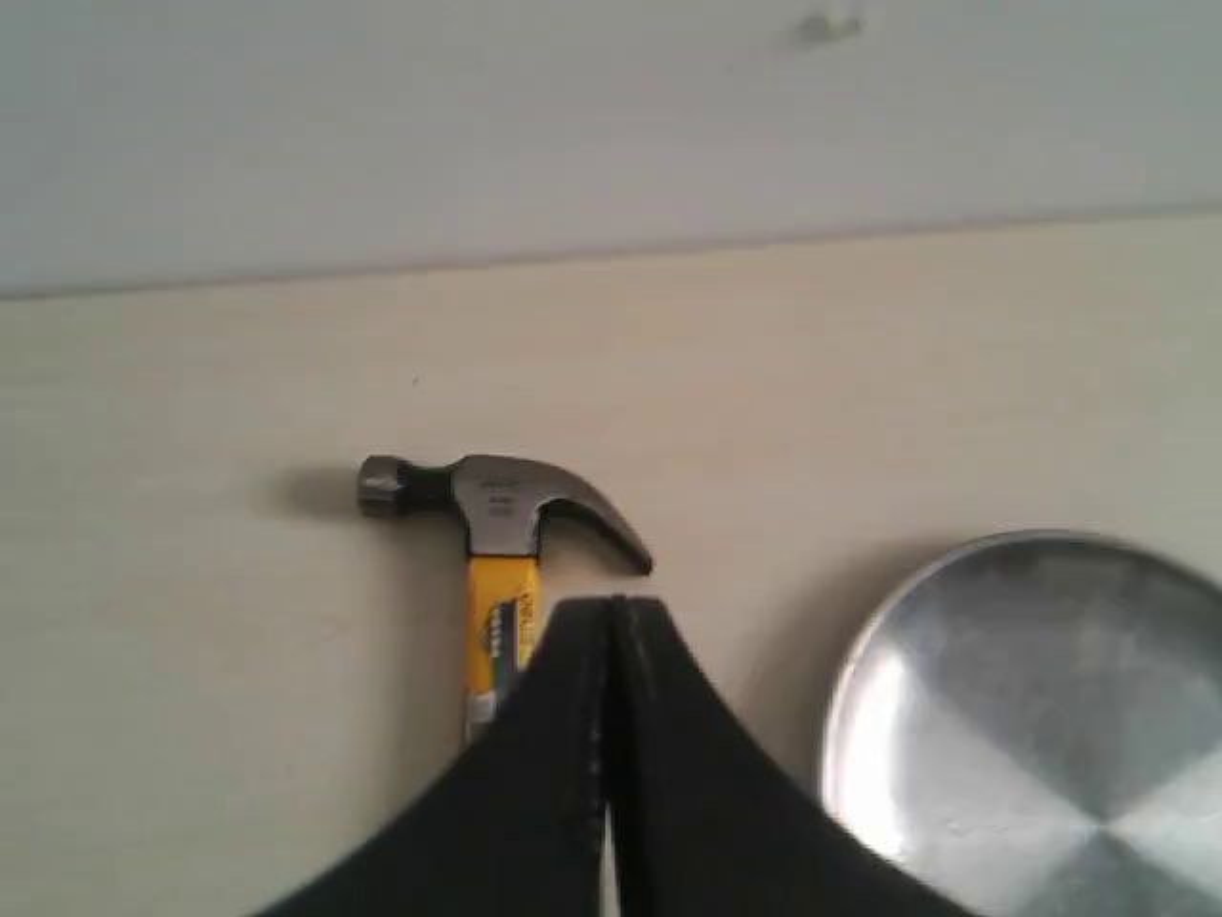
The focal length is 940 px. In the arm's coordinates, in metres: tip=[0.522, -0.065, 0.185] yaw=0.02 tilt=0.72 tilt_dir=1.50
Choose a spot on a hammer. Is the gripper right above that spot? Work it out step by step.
Hammer: pixel (503, 497)
Spot straight below the gripper: (565, 727)
Offset right in the image ≈ -0.024 m
Offset up in the image ≈ 0.074 m
Image right, in the arm's axes = (cos(yaw), sin(yaw)) = (cos(0.02), sin(0.02)) = (1.000, 0.020)
Image up, in the arm's axes = (-sin(yaw), cos(yaw)) = (-0.020, 1.000)
Move = offset right * image right + offset up * image up = -0.024 * (1.000, 0.020) + 0.074 * (-0.020, 1.000) = (-0.025, 0.074) m
New position = tip + move = (0.522, -0.065) + (-0.025, 0.074) = (0.497, 0.009) m
Distance to move = sqrt((-0.025)^2 + 0.074^2) = 0.078 m
Lined up (within 0.02 m)? 0.078 >= 0.02, so no
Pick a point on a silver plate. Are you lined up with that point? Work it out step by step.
Silver plate: pixel (1024, 734)
Spot straight below the gripper: (565, 727)
Offset right in the image ≈ 0.155 m
Offset up in the image ≈ -0.001 m
Image right, in the arm's axes = (cos(yaw), sin(yaw)) = (cos(0.02), sin(0.02)) = (1.000, 0.020)
Image up, in the arm's axes = (-sin(yaw), cos(yaw)) = (-0.020, 1.000)
Move = offset right * image right + offset up * image up = 0.155 * (1.000, 0.020) + (-0.001) * (-0.020, 1.000) = (0.155, 0.002) m
New position = tip + move = (0.522, -0.065) + (0.155, 0.002) = (0.677, -0.063) m
Distance to move = sqrt(0.155^2 + 0.002^2) = 0.155 m
Lined up (within 0.02 m)? 0.155 >= 0.02, so no
